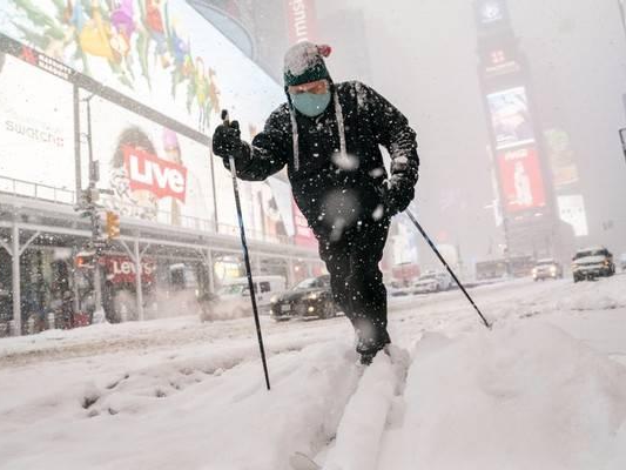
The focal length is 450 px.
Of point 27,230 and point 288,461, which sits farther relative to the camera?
point 27,230

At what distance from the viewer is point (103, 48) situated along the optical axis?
27.6m

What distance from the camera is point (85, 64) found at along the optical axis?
26.2 meters

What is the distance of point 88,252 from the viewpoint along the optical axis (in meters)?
17.4

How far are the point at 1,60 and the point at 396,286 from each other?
3132 cm

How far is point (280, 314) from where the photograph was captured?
12.4m

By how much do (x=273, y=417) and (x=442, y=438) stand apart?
1.98ft

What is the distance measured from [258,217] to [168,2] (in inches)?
737

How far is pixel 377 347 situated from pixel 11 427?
1767mm

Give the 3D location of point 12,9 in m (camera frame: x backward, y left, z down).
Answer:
(-22.04, 14.53, -10.88)

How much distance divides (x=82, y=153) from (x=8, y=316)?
10.6m

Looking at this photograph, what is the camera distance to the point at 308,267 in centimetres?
4364

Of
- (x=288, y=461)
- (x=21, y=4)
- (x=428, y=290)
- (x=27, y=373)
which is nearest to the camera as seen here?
(x=288, y=461)

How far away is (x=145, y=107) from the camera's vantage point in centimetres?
3095

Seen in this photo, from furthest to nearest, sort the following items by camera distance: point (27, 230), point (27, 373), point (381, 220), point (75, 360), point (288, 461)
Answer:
point (27, 230) > point (75, 360) > point (27, 373) > point (381, 220) > point (288, 461)

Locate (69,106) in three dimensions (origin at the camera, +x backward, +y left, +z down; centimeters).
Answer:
(-2519, 1346, -713)

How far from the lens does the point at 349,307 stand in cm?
246

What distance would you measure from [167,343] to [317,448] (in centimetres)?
718

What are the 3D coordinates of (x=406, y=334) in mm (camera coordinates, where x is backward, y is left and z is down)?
(-5276, -1108, 1168)

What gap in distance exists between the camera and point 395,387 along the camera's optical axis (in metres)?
1.78

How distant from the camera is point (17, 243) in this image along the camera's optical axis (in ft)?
51.9

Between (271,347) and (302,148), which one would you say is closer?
(302,148)

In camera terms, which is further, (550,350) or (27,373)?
(27,373)
